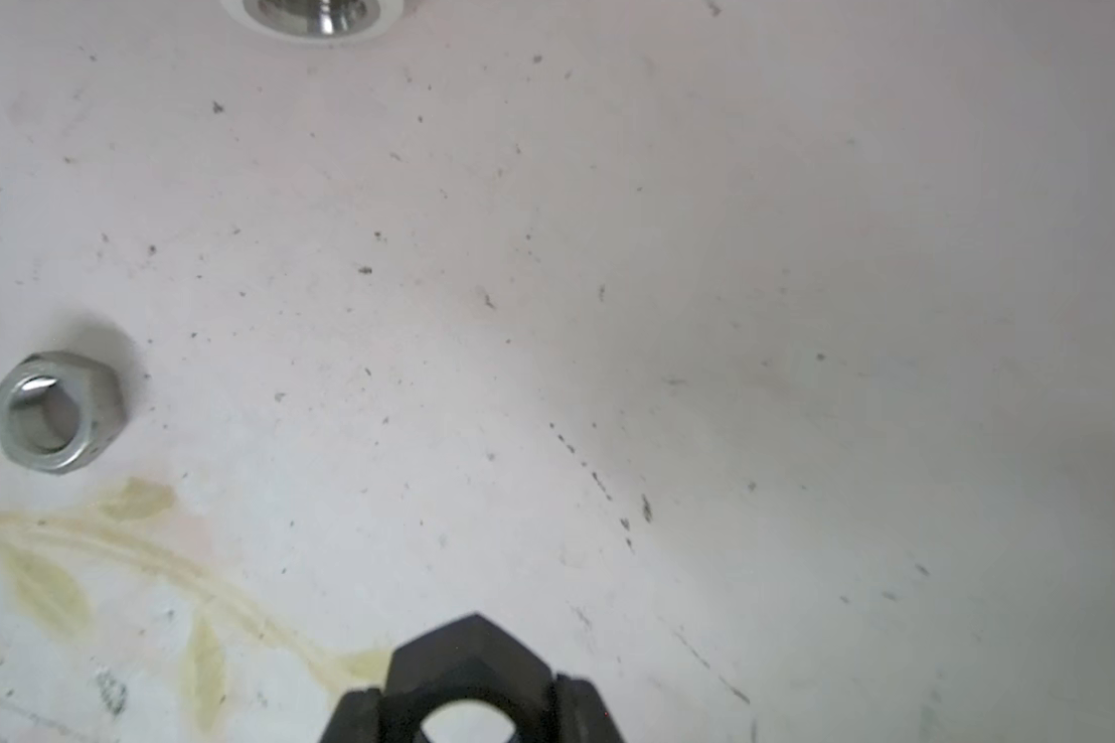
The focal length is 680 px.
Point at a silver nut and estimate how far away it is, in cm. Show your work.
Location: (55, 401)
Edges: (50, 353), (67, 471)
Span in pixels = sqrt((67 - 50)^2 + (471 - 353)^2) = 119 px
Physical span ≈ 2.6 cm
Depth = focal length * physical span / span in pixels = 680 * 2.6 / 119 = 14.9 cm
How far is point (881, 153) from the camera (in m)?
0.163
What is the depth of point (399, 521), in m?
0.167
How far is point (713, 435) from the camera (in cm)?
16.4
